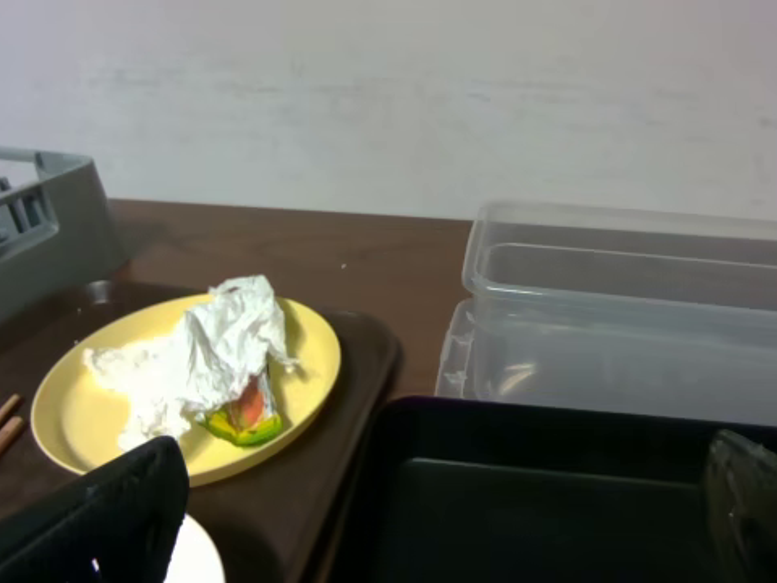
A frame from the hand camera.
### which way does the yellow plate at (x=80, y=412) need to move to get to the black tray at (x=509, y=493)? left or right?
right

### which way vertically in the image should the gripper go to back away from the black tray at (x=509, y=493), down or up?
up

